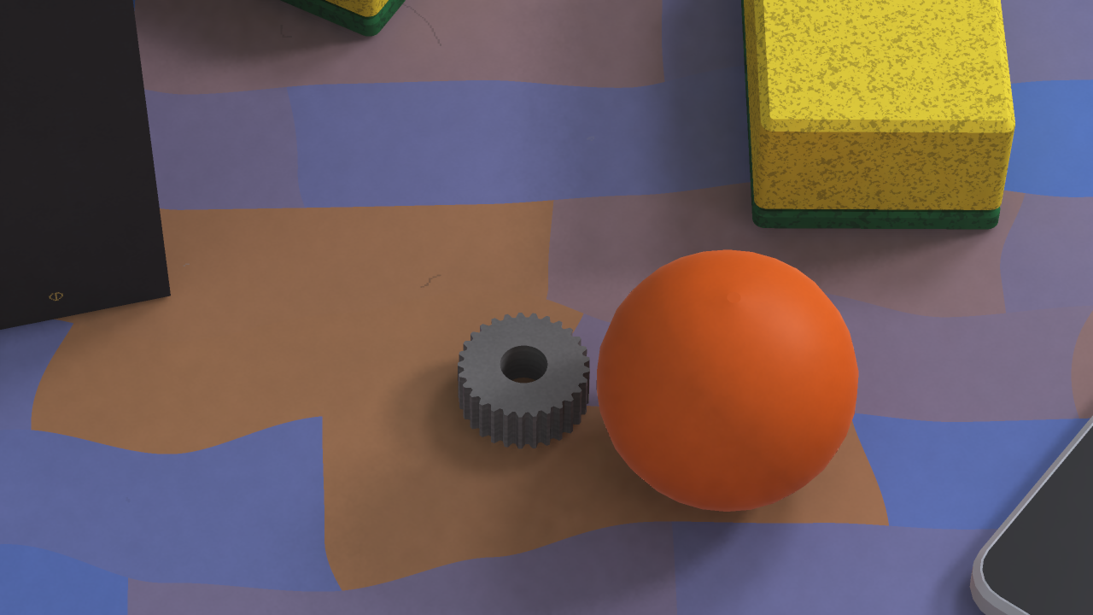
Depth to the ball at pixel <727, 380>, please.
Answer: Estimated at 68.6 cm.
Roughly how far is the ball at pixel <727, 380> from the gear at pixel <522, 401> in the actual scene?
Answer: 6.3 cm
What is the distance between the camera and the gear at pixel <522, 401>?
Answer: Somewhere near 73.1 cm.
